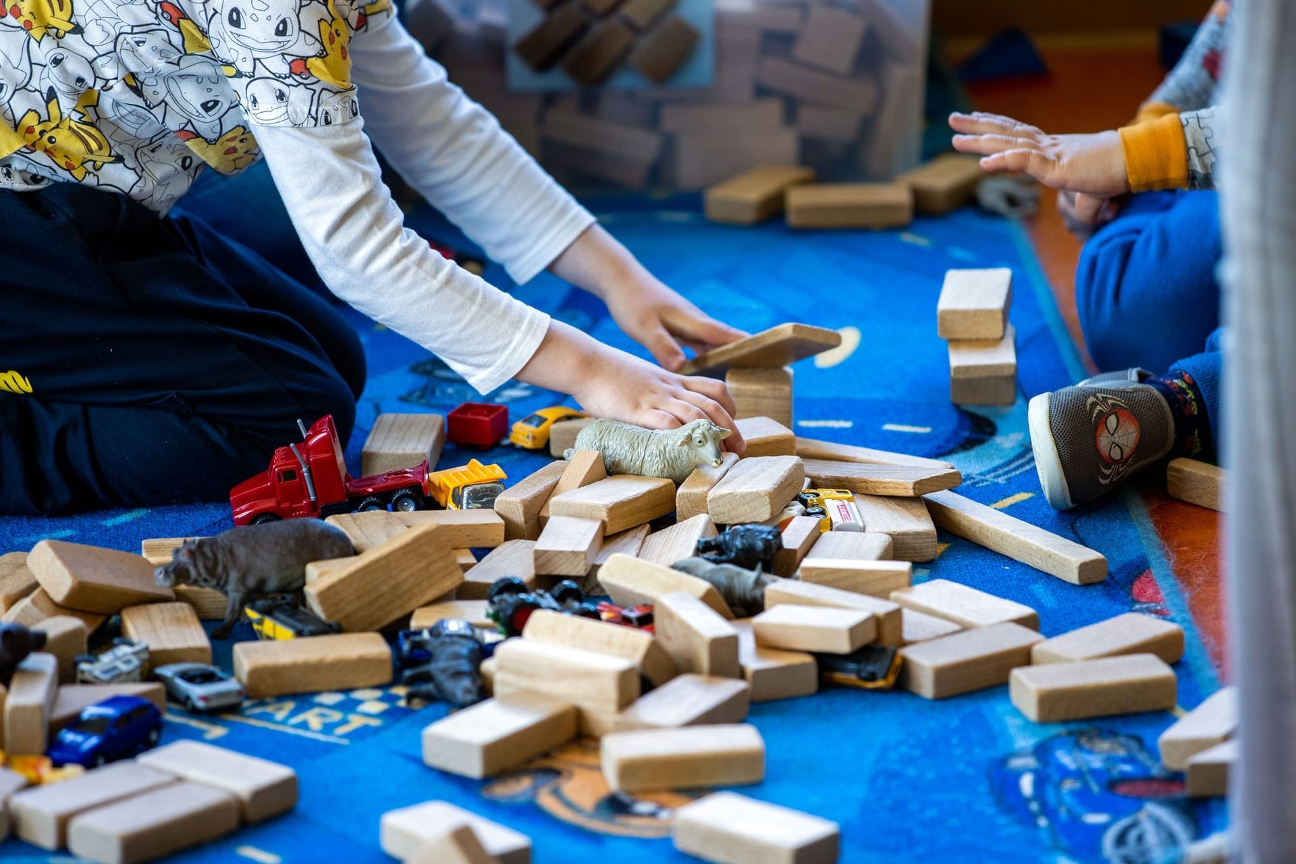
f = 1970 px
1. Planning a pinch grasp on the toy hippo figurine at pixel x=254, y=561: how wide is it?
0.037 meters
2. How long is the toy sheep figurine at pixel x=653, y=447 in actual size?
0.090 meters
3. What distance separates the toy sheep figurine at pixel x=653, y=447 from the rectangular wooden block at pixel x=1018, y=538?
0.213 meters
